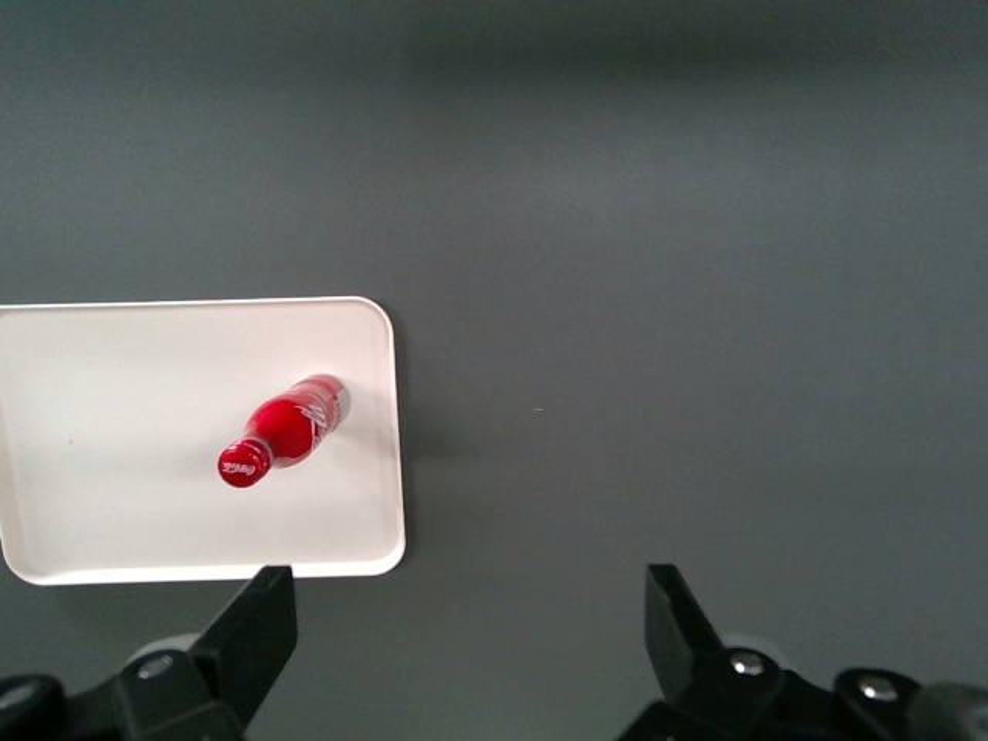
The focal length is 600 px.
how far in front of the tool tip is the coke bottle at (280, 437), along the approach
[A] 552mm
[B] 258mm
B
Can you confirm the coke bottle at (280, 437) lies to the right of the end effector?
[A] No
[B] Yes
A
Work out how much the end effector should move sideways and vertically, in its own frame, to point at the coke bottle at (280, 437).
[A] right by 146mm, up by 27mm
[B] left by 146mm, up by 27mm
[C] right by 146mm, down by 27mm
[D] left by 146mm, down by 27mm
D
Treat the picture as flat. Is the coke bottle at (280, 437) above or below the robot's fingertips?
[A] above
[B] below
A
